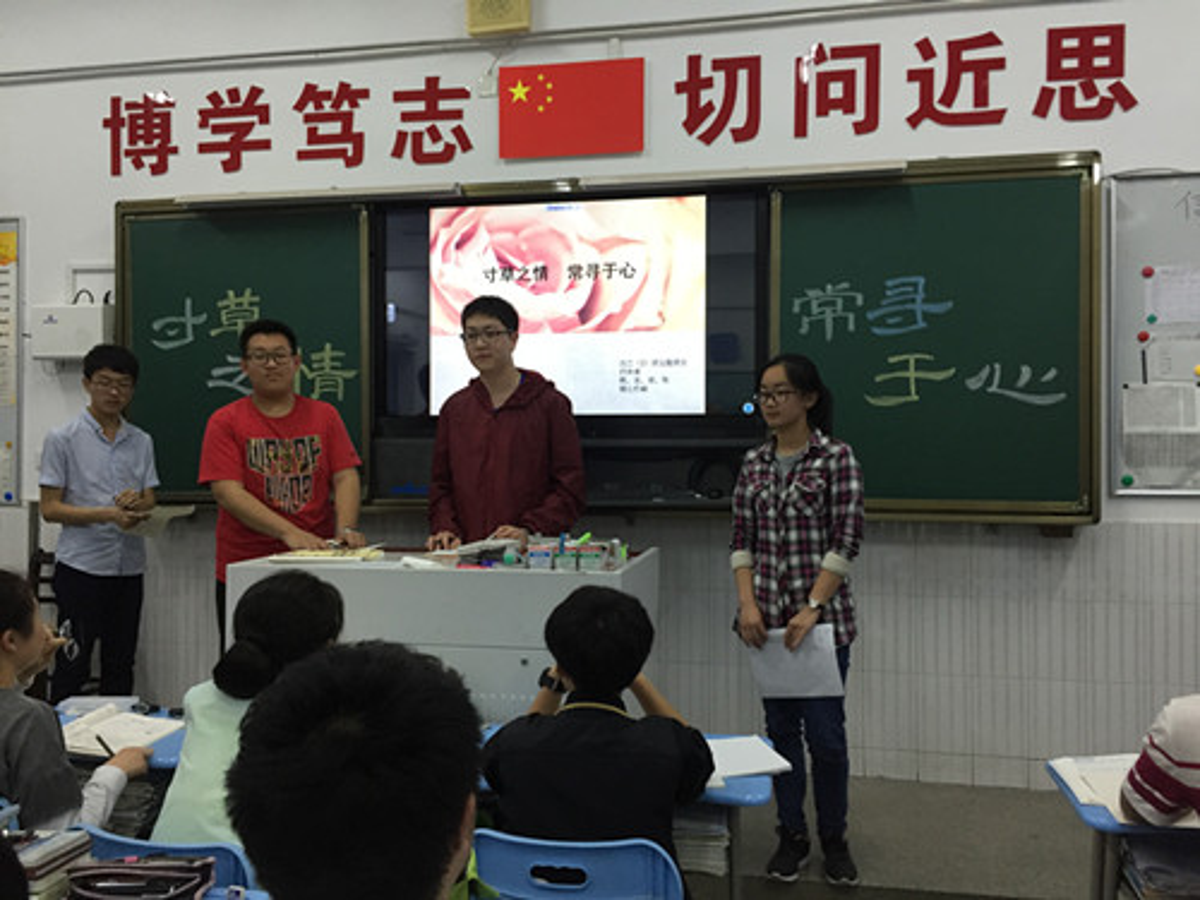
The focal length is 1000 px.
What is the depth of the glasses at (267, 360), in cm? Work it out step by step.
Edges: (247, 360), (292, 359)
True span ≈ 14.9 cm
Span in the image = √((292 − 247)² + (360 − 359)²) = 45 px
Distance from the camera = focal length × true span ÷ span in the image = 1000 × 14.9 ÷ 45 = 331.1 cm
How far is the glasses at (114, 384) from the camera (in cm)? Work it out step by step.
Edges: (91, 380), (133, 390)
True span ≈ 15.0 cm
Span in the image = √((133 − 91)² + (390 − 380)²) = 43 px
Distance from the camera = focal length × true span ÷ span in the image = 1000 × 15.0 ÷ 43 = 348.8 cm
